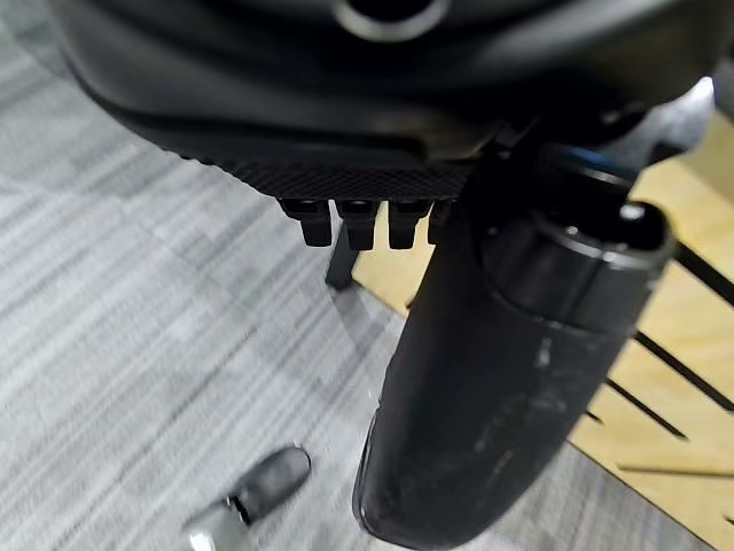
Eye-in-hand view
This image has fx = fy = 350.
<question>Tell me if the surface at (252, 261) is farther away than the surface at (149, 452). Answer yes or no.</question>
<answer>yes</answer>
<question>How far is the surface at (61, 494) from me, looking through this camera?</question>
<answer>about 472 millimeters</answer>
<question>Of the surface at (374, 335) and the surface at (435, 484), which is a longer way from the camera?</question>
<answer>the surface at (374, 335)</answer>
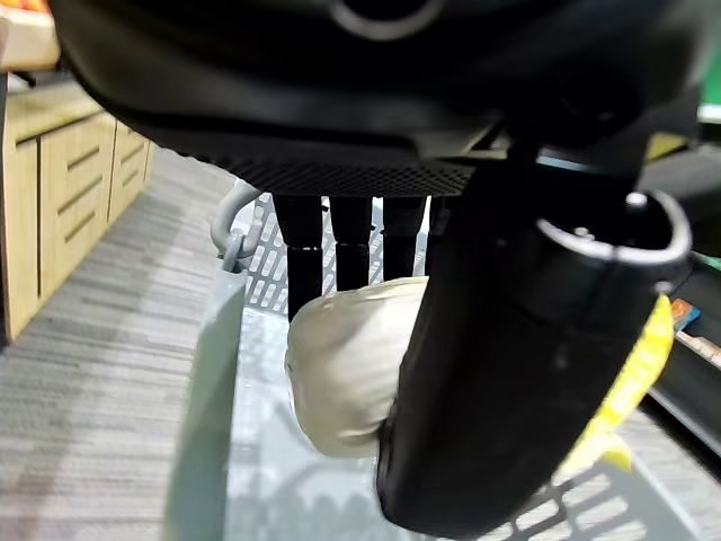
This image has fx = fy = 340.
<question>Tell me if the surface at (448, 490) is farther away than the surface at (107, 100). Answer yes or no.</question>
<answer>yes</answer>
<question>How far is the surface at (496, 375) from me, looking through this camera?</question>
<answer>about 63 millimeters</answer>
<question>Of the surface at (665, 159) and the surface at (471, 312), which is a longer way from the camera?</question>
<answer>the surface at (665, 159)</answer>
